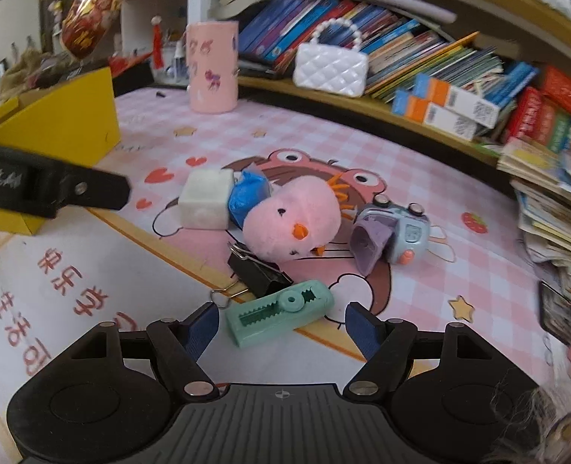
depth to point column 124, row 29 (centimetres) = 60.7
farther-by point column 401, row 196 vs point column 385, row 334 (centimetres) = 20.0
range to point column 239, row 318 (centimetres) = 15.4
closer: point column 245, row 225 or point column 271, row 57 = point column 245, row 225
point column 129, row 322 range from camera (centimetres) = 15.7
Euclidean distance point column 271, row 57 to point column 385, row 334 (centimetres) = 58.3
